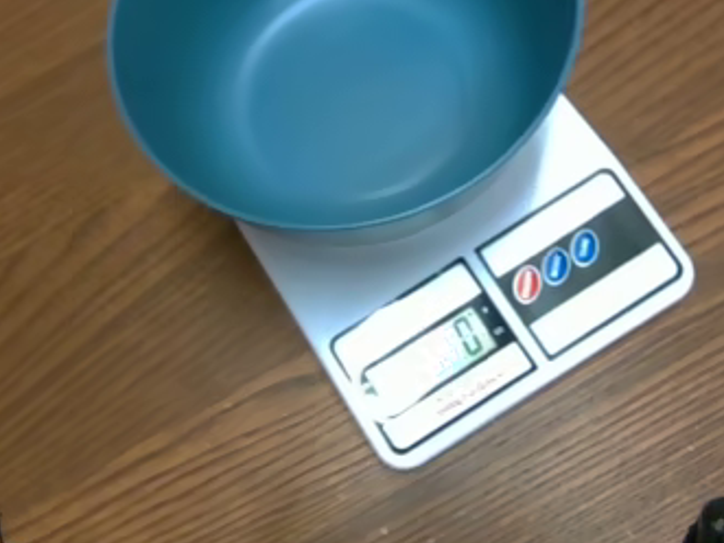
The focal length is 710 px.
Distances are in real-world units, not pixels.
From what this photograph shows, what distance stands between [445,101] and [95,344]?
0.20 metres

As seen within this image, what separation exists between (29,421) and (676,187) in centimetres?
31.6

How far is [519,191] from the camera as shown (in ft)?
1.01

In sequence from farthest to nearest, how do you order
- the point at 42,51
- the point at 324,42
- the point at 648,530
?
the point at 42,51, the point at 324,42, the point at 648,530

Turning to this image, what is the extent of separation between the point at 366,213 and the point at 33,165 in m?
0.19

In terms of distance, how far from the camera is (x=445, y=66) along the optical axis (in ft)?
1.02

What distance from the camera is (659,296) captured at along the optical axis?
29.4 cm

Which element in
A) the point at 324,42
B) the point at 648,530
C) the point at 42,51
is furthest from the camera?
the point at 42,51

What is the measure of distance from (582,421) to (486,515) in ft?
0.18

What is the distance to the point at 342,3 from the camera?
1.048 ft

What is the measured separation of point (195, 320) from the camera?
331 mm

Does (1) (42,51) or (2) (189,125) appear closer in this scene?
(2) (189,125)

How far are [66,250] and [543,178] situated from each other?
0.23 meters

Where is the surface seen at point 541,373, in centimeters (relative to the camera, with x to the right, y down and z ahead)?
(7.3, 4.2, 29.0)

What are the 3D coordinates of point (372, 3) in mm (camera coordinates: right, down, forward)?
(5, -118, 319)

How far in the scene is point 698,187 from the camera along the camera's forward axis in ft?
1.05

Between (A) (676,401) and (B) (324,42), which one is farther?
(B) (324,42)

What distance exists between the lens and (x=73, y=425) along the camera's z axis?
323 millimetres

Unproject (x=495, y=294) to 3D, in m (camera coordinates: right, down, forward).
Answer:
(0.055, 0.010, 0.297)

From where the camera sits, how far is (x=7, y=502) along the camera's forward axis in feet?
1.03

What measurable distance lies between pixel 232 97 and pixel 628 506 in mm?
237

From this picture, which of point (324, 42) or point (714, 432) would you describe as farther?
point (324, 42)

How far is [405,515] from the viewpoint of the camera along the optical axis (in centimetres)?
29.3
